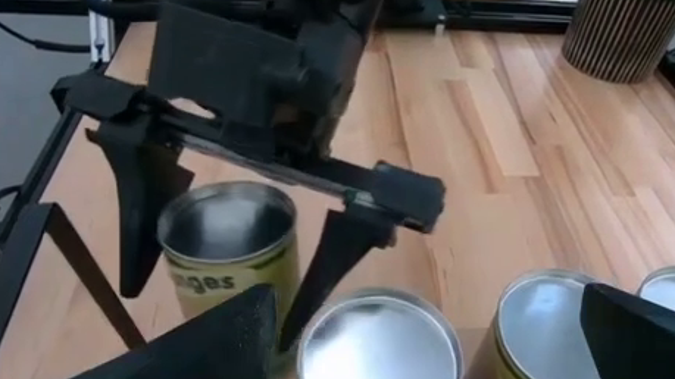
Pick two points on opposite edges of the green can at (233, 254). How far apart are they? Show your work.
True size ≈ 6.1 cm
Edges: (165, 254), (297, 254)
Size in pixels = 297 − 165 = 132 px
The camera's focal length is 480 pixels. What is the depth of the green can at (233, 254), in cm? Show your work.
Distance = focal length × true size ÷ size in pixels = 480 × 6.1 ÷ 132 = 22.2 cm
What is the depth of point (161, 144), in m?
0.233
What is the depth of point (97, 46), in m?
0.557
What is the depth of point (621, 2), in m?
0.567
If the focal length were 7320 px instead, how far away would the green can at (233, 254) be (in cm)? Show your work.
Distance = focal length × true size ÷ size in pixels = 7320 × 6.1 ÷ 132 = 338.3 cm
